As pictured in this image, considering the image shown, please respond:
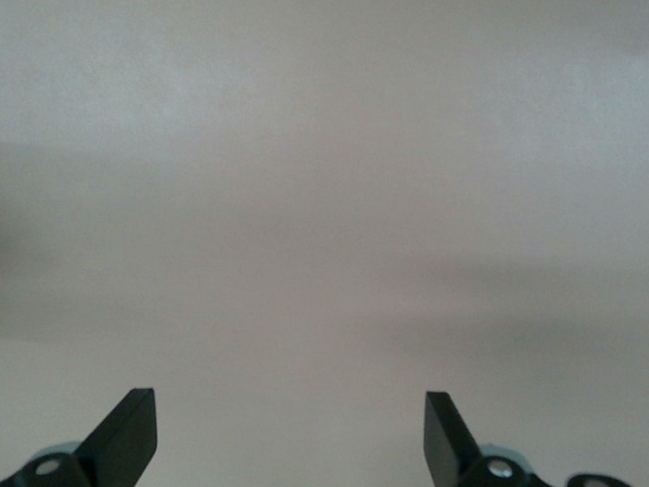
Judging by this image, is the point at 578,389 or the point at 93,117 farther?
the point at 578,389

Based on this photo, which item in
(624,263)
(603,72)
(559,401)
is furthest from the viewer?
(559,401)

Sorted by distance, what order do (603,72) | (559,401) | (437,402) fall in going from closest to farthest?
(437,402) → (603,72) → (559,401)

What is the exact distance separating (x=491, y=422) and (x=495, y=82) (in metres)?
0.435

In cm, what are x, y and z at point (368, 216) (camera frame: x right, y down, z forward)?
(5.3, -3.3, 55.8)

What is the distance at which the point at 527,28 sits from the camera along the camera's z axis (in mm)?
514

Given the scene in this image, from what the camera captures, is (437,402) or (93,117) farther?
(93,117)

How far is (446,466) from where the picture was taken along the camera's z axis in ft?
0.405

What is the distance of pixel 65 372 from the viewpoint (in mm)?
602

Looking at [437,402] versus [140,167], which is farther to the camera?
[140,167]

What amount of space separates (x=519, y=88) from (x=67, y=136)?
0.538 meters

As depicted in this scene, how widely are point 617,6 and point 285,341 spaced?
1.822 ft

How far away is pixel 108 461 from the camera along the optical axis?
11.8 centimetres

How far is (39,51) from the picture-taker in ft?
1.720

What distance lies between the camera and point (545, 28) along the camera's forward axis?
1.686ft

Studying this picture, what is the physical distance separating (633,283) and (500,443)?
271 mm

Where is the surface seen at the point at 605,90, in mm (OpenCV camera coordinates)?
(329, -179, 526)

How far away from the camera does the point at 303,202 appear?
0.555 metres

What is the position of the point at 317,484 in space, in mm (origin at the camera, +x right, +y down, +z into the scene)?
(-10, 330, 630)

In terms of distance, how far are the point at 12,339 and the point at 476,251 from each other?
607 millimetres

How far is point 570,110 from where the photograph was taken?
1.742ft

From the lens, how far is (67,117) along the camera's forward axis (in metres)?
0.538

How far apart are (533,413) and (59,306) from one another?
63.4 centimetres
